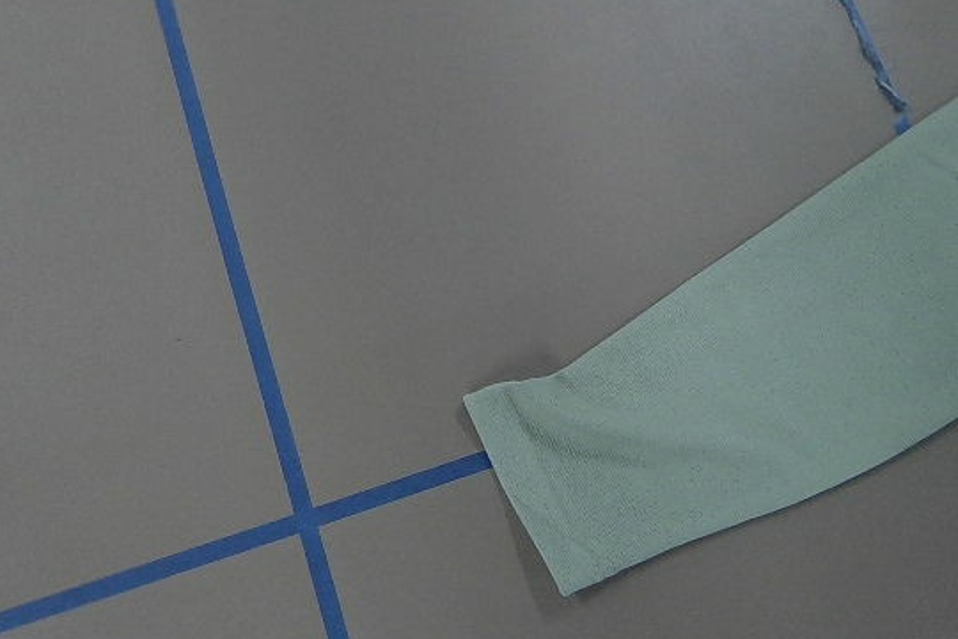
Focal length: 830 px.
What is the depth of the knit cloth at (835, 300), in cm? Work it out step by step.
Real span ≈ 14.6 cm
Edge pixels: (777, 221), (932, 432)
Span in the image = √((932 − 777)² + (432 − 221)²) = 262 px
Distance from the camera = focal length × real span / span in the image = 830 × 14.6 / 262 = 46.3 cm
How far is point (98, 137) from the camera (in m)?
0.465
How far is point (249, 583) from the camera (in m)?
0.419
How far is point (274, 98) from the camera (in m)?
0.477
